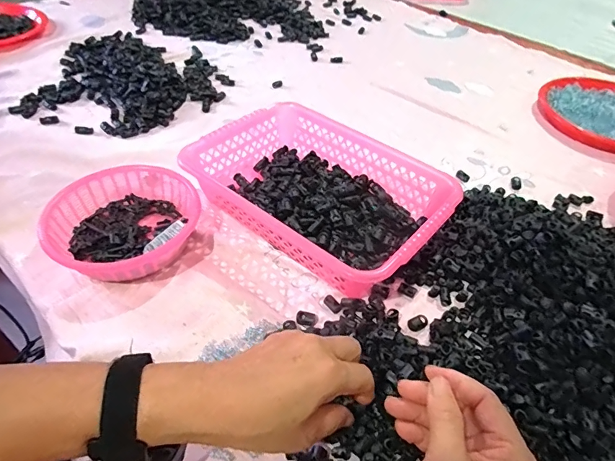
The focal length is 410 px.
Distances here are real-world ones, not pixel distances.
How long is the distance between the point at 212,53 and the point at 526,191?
69.5 centimetres

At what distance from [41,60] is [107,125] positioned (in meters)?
0.32

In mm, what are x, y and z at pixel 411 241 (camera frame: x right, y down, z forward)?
(110, 11, 428)

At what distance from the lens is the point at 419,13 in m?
1.12

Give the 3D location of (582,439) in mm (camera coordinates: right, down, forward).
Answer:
(233, 177, 346)

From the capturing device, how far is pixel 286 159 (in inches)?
23.69

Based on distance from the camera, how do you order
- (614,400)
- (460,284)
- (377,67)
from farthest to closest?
(377,67) → (460,284) → (614,400)

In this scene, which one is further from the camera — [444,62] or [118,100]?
[444,62]

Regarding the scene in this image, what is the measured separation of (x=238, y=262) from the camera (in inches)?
19.14

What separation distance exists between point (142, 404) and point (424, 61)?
92.1cm

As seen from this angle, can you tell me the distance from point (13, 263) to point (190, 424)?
13.83 inches

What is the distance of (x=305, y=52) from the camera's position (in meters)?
0.93

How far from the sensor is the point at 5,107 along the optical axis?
699 millimetres

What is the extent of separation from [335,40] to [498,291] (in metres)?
0.78

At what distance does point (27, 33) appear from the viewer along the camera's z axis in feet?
2.92

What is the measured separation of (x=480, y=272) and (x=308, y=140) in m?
0.31

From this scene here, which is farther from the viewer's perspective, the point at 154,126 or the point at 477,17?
the point at 477,17

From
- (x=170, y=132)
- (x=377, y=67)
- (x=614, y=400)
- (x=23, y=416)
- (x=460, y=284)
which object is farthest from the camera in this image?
(x=377, y=67)

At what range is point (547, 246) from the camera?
0.44m

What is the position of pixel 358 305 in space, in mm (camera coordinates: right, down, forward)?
(56, 81, 445)

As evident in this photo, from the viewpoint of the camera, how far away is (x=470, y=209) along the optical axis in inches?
21.62

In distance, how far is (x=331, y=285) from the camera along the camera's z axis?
0.45 metres
